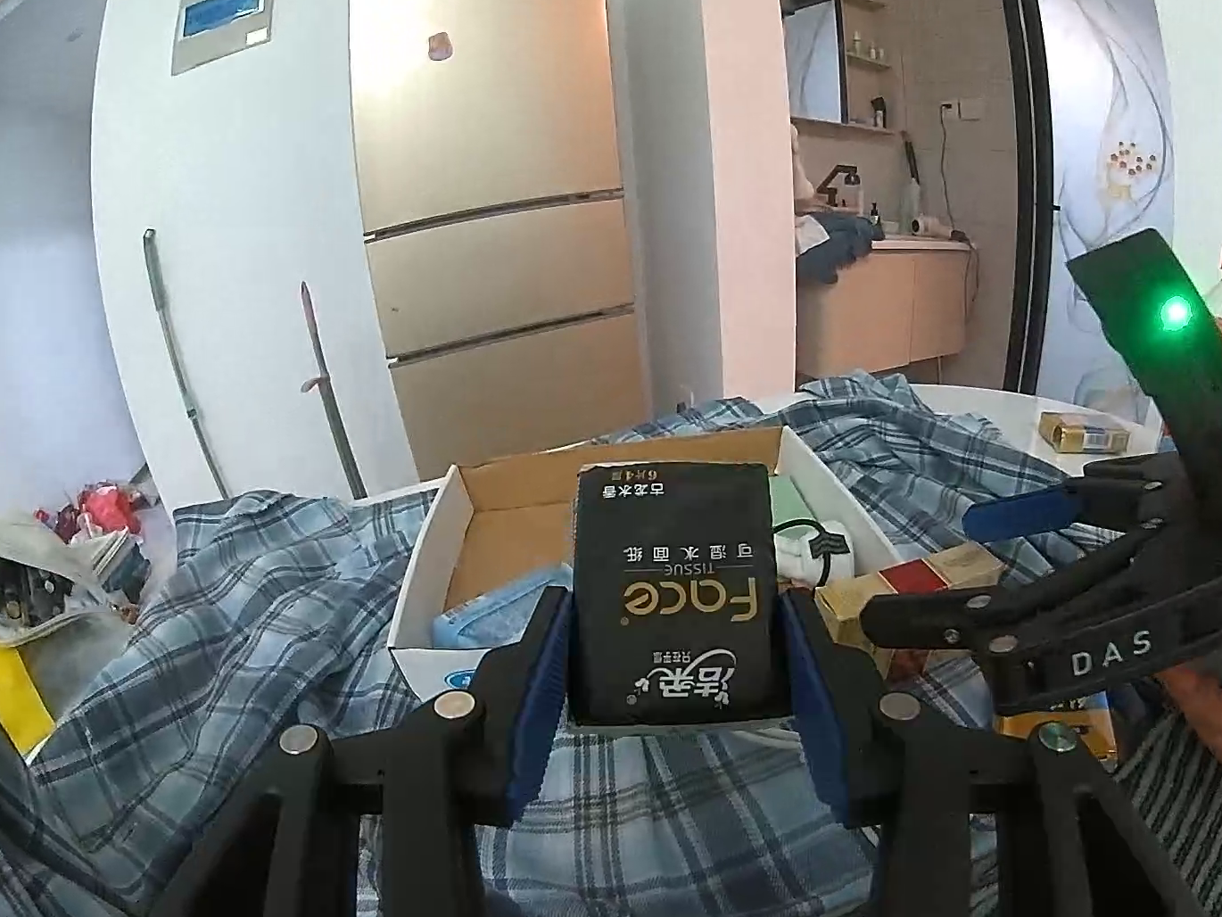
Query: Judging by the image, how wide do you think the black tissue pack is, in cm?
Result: 4 cm.
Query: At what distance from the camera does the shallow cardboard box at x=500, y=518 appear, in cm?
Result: 37 cm.
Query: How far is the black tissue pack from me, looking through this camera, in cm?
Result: 12 cm.
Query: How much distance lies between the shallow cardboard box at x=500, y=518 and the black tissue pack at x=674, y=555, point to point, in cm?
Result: 28 cm.
